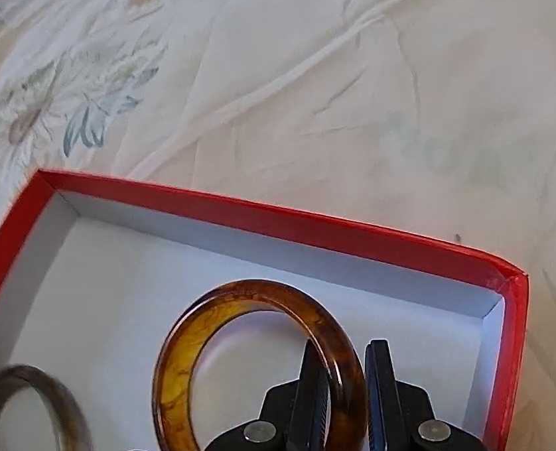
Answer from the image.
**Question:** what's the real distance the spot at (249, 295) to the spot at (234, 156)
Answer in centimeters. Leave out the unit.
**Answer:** 7.7

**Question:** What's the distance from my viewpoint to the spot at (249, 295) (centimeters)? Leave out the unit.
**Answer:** 13.0

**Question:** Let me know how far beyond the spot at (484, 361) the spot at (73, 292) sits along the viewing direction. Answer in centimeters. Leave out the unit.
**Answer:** 6.9

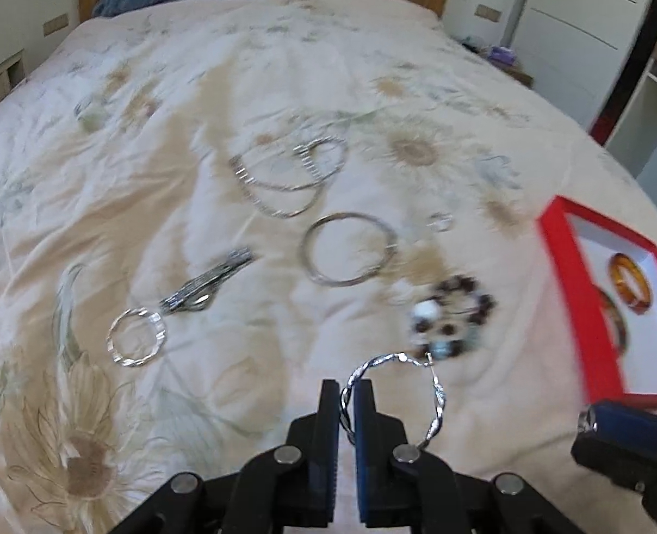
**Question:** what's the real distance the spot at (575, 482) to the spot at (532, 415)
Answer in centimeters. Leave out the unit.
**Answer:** 6.0

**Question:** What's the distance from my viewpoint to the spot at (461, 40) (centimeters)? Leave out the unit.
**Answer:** 147.4

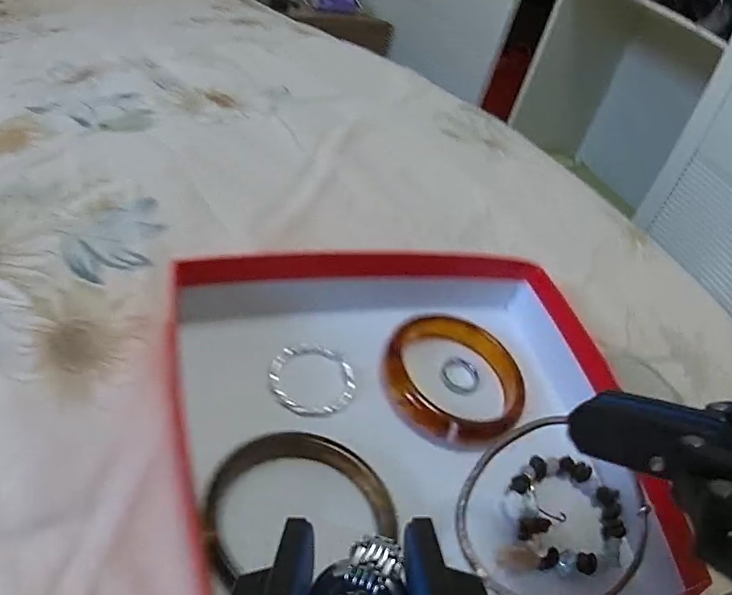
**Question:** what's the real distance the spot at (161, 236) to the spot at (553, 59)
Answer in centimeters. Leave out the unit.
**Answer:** 146.8

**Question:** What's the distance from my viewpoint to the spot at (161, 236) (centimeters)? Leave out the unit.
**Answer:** 27.2

